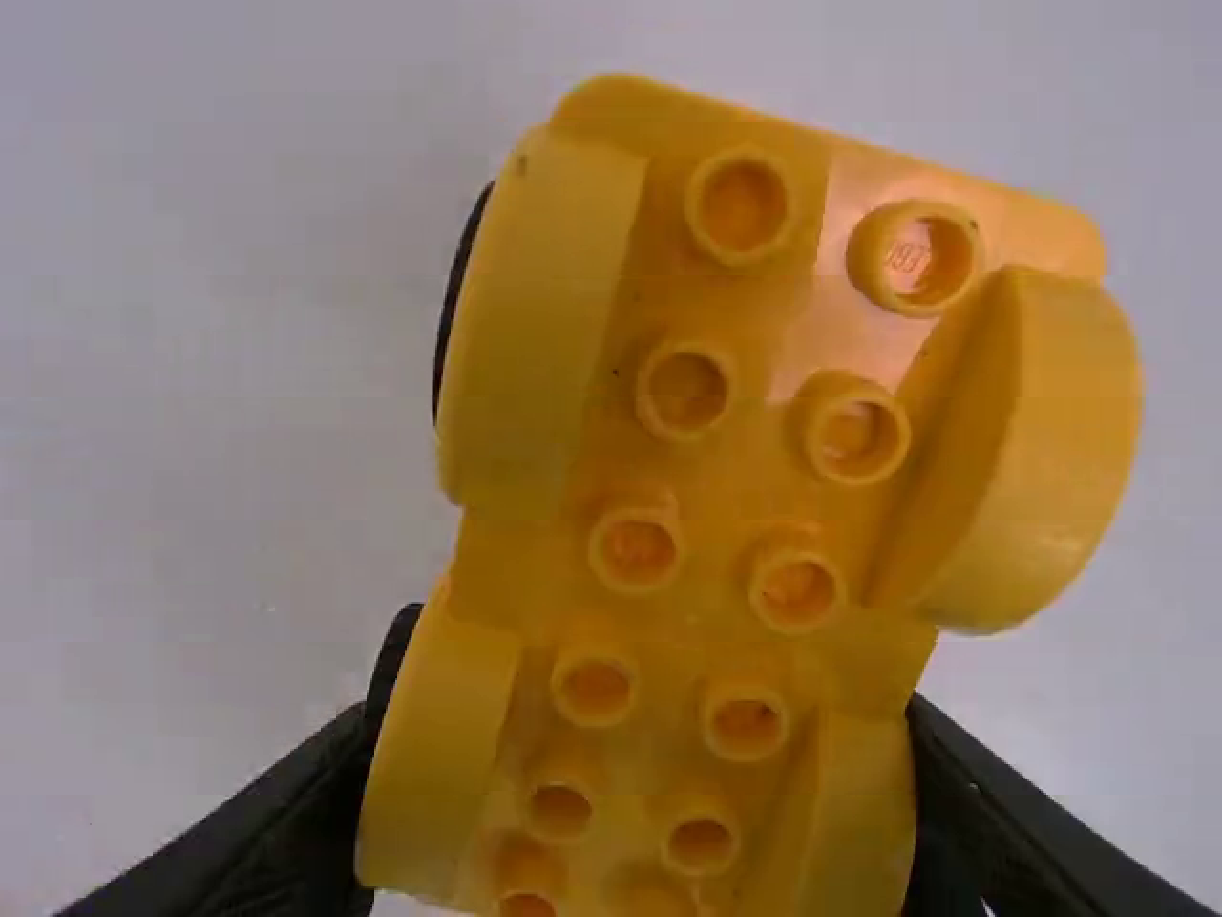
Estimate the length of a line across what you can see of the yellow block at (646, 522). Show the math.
Actual size: about 5.2 cm
Opposite edges: (439, 462), (1006, 626)
Apparent size = sqrt((1006 - 439)^2 + (626 - 462)^2) = 590 px
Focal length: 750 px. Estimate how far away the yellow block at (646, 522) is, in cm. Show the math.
Depth = focal length * actual size / apparent size = 750 * 5.2 / 590 = 6.6 cm
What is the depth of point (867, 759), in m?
0.075
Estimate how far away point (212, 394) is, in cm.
15.9
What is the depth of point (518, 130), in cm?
14.6
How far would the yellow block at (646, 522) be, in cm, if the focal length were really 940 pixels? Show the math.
Depth = focal length * actual size / apparent size = 940 * 5.2 / 590 = 8.3 cm
